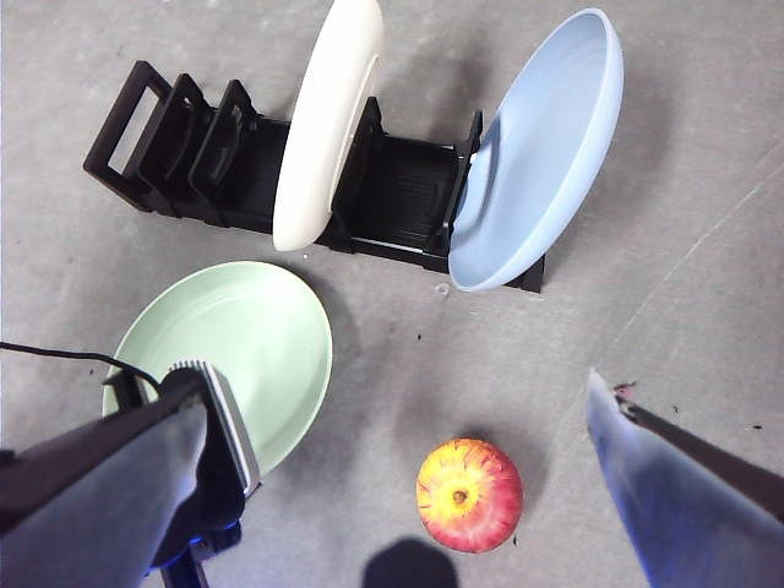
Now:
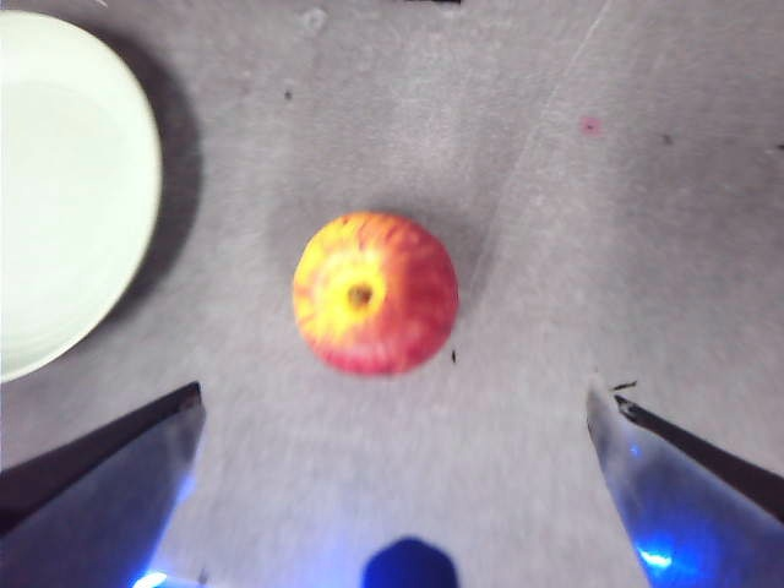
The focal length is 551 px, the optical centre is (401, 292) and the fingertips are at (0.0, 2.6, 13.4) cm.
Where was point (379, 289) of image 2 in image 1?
[473, 495]
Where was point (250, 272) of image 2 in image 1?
[380, 454]
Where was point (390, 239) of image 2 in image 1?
[483, 464]
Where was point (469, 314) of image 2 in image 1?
[528, 511]
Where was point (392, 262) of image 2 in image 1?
[484, 480]
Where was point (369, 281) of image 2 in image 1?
[467, 488]
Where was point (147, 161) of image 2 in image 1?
[324, 365]
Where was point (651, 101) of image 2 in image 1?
[665, 379]
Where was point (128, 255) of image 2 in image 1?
[303, 423]
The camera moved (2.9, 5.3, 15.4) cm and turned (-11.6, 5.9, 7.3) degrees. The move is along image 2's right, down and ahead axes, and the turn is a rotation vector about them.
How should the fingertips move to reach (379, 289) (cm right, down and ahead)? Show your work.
Match in image 1: (473, 495)
Lens distortion: small
With the camera's turn undone = (473, 495) rotated by (11.6, -5.9, -7.3) degrees = (431, 368)
Shift in y = 368 - 289 = 79 px
Pixels from centre = 368 - 292 = 76 px
Depth = (focal length * move down - pixels from centre * move ahead) / shift = (551 * 5.3 - 76 * 15.4) / 79 = (2920.3 - 1170.4) / 79 = 1749.9 / 79 = 22.2 cm
Right of the camera = (x - centre x) * depth / focal length = (379 - 401) * 22.2 / 551 = -0.9 cm
Down from the camera = (y - centre y) * depth / focal length = (289 - 292) * 22.2 / 551 = -0.1 cm
Offset = (right, down, depth) - fingertips = (-0.9, -0.1, 22.2) - (0.0, 2.6, 13.4) = (-0.9, -2.7, 8.8) cm
Is that point where the fingertips would close? no
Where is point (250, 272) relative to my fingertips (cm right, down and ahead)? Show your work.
Match in image 1: (380, 454)
Lens distortion: small
With the camera's turn undone = (380, 454) rotated by (11.6, -5.9, -7.3) degrees = (338, 344)
Shift in x = 338 - 250 = 88 px
Pixels from centre = 338 - 401 = -63 px
Depth = (focal length * move right - pixels from centre * move ahead) / shift = (551 * 2.9 - (-63) * 15.4) / 88 = (1597.9 - (-970.2)) / 88 = 2568.1 / 88 = 29.2 cm
Right of the camera = (x - centre x) * depth / focal length = (250 - 401) * 29.2 / 551 = -8.0 cm
Down from the camera = (y - centre y) * depth / focal length = (272 - 292) * 29.2 / 551 = -1.1 cm
Offset = (right, down, depth) - fingertips = (-8.0, -1.1, 29.2) - (0.0, 2.6, 13.4) = (-8.0, -3.7, 15.8) cm
Is that point where the fingertips would close? no
